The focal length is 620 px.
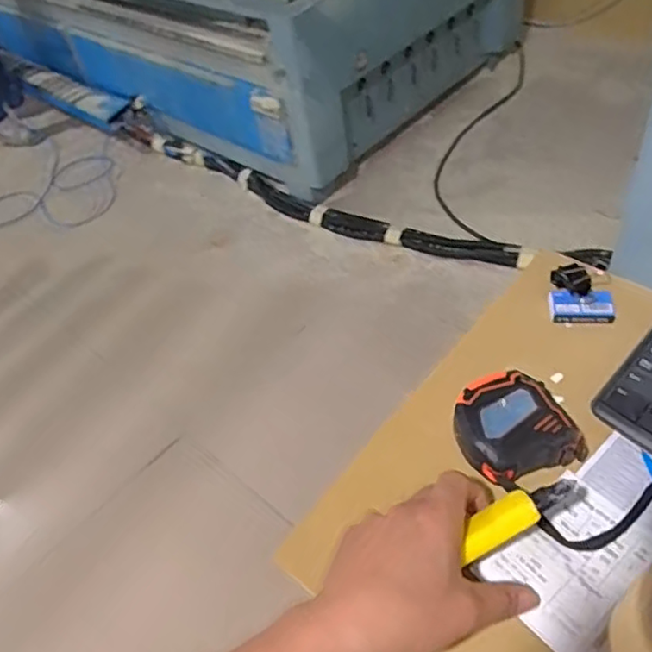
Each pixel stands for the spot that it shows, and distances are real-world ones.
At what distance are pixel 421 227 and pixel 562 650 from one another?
2048 mm

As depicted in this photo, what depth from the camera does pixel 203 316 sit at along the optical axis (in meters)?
2.154

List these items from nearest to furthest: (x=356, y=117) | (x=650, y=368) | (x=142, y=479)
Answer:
(x=650, y=368) < (x=142, y=479) < (x=356, y=117)

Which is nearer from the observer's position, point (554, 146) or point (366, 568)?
point (366, 568)

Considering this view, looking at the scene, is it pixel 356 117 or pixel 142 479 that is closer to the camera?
pixel 142 479

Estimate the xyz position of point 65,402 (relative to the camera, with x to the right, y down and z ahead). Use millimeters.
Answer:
(-852, 250, 2041)

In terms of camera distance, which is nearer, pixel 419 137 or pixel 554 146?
pixel 554 146

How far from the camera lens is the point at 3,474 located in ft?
6.175

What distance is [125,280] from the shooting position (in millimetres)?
2365

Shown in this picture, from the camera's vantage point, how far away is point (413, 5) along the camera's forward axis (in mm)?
2349

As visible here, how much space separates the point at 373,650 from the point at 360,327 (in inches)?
66.73

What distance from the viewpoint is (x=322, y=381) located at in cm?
192.0

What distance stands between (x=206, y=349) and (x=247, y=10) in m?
1.155

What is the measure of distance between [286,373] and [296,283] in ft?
1.251

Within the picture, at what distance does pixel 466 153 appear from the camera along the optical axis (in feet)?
8.544

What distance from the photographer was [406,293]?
2.122m

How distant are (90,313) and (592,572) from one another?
2202 mm

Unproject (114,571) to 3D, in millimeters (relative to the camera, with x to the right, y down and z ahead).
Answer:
(-561, 650, 1650)

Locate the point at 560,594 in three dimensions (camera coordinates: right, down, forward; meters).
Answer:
(0.153, 0.176, 0.407)

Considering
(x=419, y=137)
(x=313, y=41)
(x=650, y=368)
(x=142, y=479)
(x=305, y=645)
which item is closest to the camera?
(x=305, y=645)

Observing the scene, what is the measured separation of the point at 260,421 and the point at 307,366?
0.227m

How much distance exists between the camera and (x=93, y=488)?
5.930ft

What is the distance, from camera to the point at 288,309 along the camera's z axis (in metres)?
2.133
